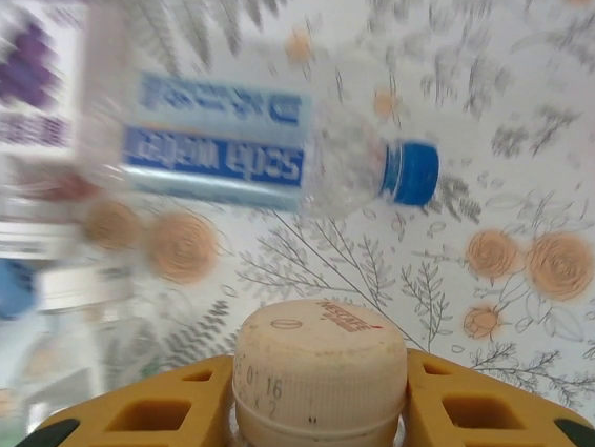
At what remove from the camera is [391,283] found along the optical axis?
0.23 metres

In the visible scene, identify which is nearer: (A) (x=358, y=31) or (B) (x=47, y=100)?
(B) (x=47, y=100)

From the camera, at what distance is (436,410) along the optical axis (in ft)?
0.21

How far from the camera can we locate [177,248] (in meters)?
0.23

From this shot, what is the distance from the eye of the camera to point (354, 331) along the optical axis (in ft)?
0.25

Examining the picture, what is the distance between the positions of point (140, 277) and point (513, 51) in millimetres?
249

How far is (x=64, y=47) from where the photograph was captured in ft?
0.64

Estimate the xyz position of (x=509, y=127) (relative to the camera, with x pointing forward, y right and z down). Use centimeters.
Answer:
(23.3, 12.2, -5.5)

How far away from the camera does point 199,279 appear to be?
0.23 m

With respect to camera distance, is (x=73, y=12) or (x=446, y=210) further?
(x=446, y=210)

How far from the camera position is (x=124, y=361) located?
0.23 metres

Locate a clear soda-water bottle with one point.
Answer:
(259, 155)

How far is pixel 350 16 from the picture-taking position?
0.23 metres

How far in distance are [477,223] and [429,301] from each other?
0.171 feet

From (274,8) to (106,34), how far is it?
3.57 inches

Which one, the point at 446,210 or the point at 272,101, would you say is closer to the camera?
the point at 272,101

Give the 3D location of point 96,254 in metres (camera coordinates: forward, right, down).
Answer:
(0.234, -0.112, 0.017)

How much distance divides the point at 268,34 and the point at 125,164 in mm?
115
